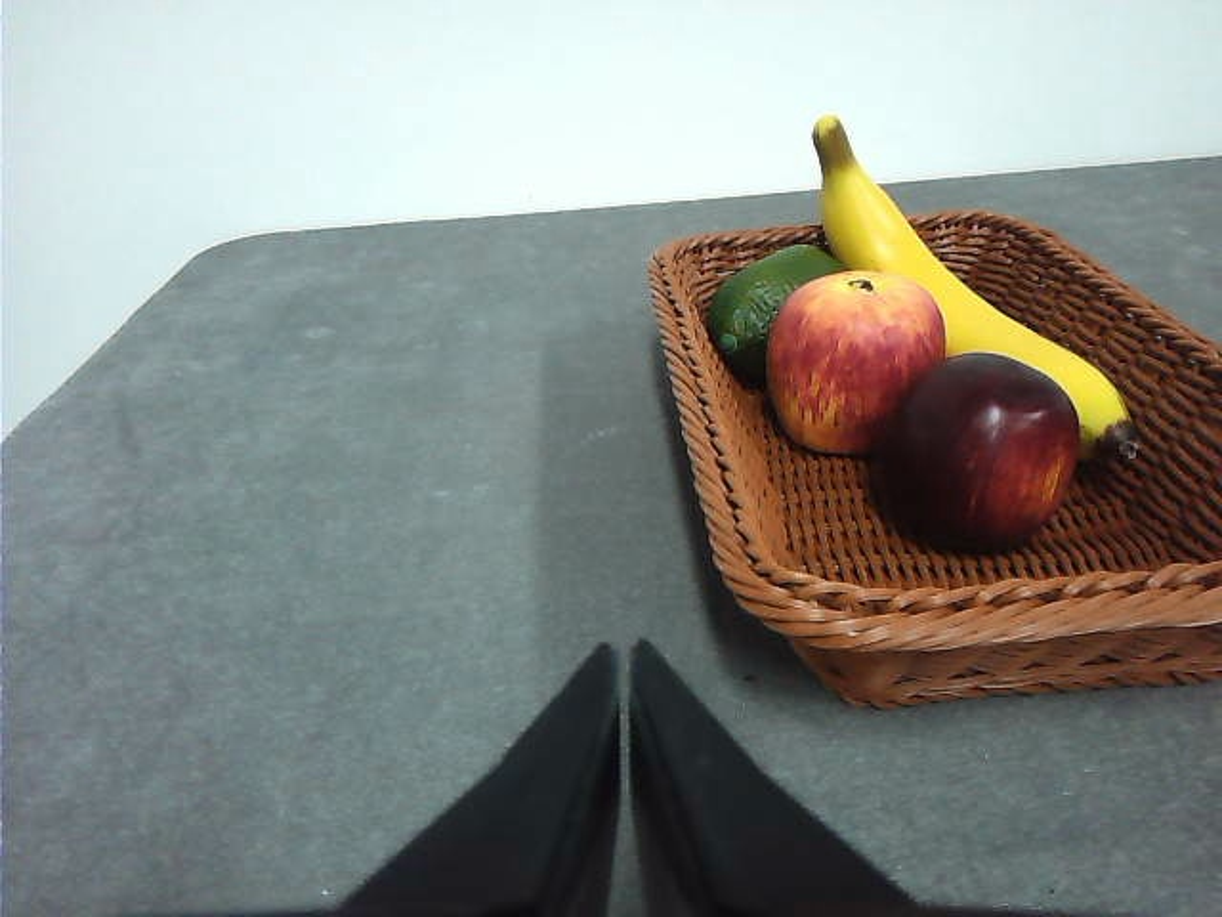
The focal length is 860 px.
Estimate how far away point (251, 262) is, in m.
0.647
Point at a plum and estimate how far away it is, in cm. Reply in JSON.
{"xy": [980, 449], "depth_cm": 27.4}
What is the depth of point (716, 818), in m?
0.078
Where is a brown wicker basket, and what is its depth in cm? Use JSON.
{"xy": [898, 623], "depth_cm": 20.8}
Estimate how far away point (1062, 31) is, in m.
0.672
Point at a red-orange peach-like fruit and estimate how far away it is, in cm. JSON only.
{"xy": [850, 360], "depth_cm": 32.2}
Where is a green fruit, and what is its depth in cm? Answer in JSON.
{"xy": [760, 297], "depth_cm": 38.7}
